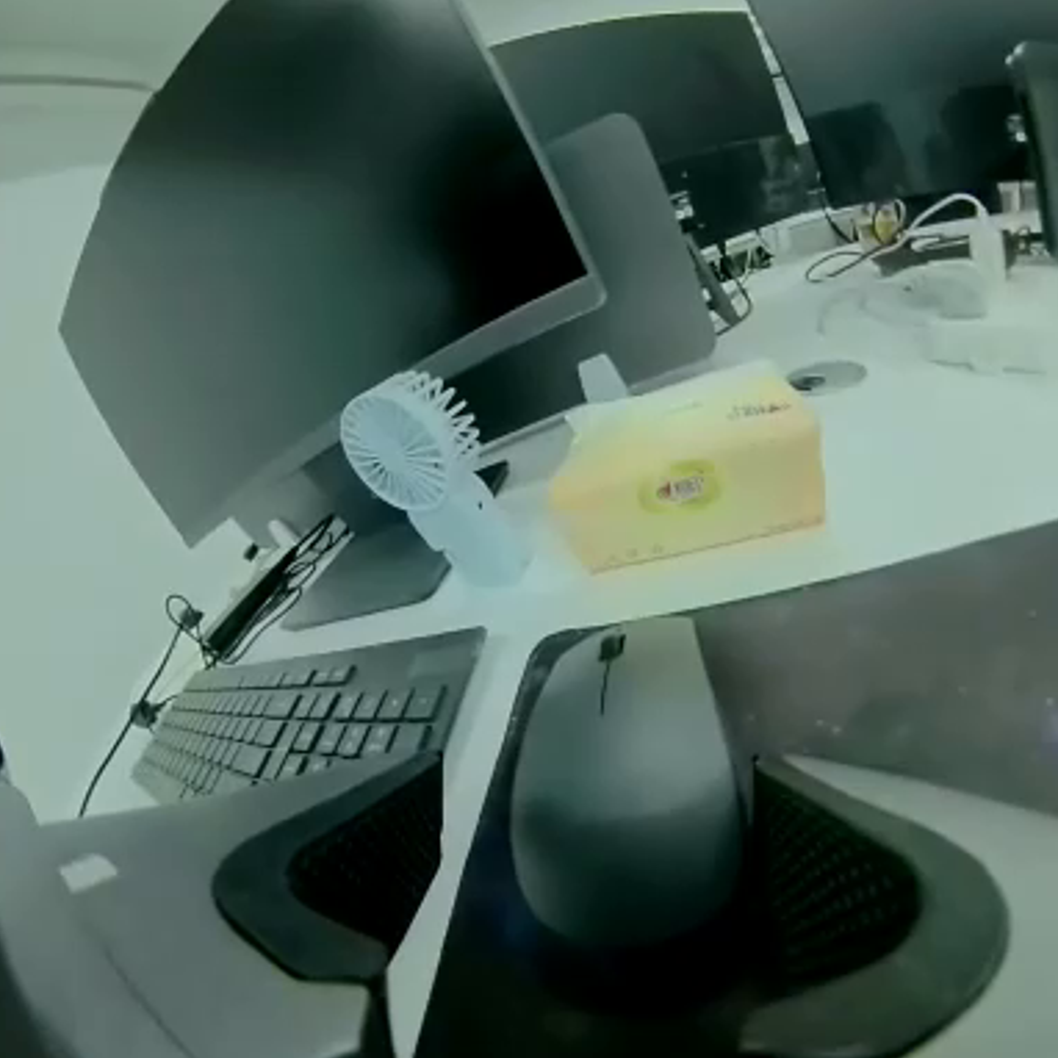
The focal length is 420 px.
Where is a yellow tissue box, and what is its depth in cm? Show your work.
Pixel: (702, 463)
Endpoints: (548, 496), (819, 437)
Span in the image = sqrt((819 - 548)**2 + (496 - 437)**2) = 277 px
Actual span ~ 11.8 cm
Distance = focal length * actual span / span in the image = 420 * 11.8 / 277 = 17.9 cm
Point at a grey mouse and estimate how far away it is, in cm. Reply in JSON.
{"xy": [627, 829], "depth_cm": 8.2}
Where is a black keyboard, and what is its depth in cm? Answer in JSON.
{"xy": [245, 724], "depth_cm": 21.8}
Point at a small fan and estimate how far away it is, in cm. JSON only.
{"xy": [405, 433], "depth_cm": 19.2}
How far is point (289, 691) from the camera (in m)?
0.22
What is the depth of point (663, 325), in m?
0.36
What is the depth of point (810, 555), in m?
0.16
